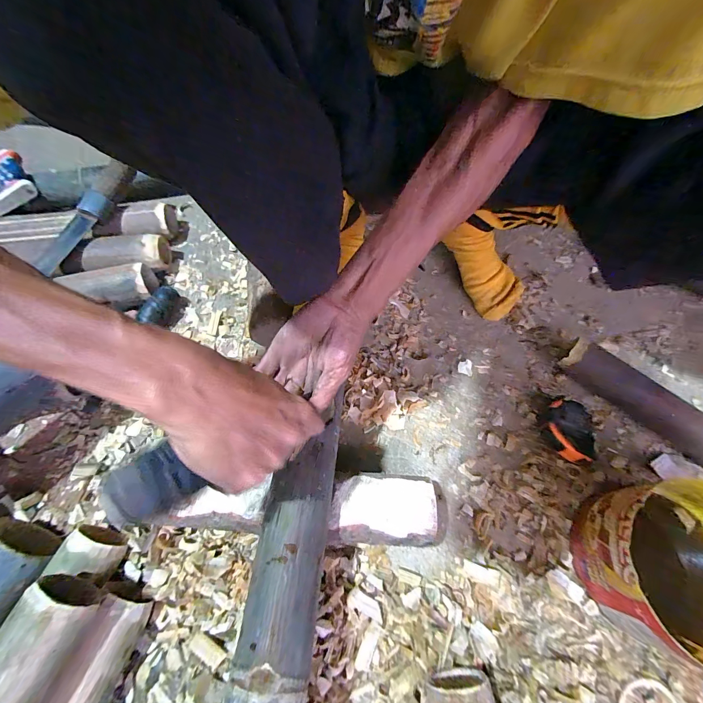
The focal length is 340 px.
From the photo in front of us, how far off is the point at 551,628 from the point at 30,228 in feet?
2.893

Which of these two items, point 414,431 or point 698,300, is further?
point 698,300

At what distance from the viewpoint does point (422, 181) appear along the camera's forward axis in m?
0.299

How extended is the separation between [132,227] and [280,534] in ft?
1.757

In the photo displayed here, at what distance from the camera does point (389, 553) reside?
0.383 meters

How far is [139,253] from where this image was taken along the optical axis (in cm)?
51.9

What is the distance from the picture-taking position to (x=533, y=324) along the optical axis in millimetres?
514

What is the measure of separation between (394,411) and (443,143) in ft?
0.991

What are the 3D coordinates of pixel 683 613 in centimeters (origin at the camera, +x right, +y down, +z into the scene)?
(38.1, 30.1, 39.3)

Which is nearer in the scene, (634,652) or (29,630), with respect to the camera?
(29,630)

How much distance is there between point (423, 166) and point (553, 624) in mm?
458

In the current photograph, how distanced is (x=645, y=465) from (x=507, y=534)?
0.197m

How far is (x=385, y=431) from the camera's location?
0.447 meters

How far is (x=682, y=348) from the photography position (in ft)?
1.656

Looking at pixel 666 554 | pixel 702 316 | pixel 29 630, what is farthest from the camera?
pixel 702 316

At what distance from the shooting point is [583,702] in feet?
1.015

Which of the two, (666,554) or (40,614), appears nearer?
(40,614)

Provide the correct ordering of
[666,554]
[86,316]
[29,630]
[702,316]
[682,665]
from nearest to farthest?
[86,316]
[29,630]
[682,665]
[666,554]
[702,316]

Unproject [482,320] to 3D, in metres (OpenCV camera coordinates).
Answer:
(0.199, -0.048, 0.520)

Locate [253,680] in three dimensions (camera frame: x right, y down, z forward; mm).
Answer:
(-68, 230, 240)

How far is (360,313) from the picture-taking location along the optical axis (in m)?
0.313

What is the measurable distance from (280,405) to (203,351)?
0.210ft

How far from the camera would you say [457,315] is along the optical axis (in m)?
0.531
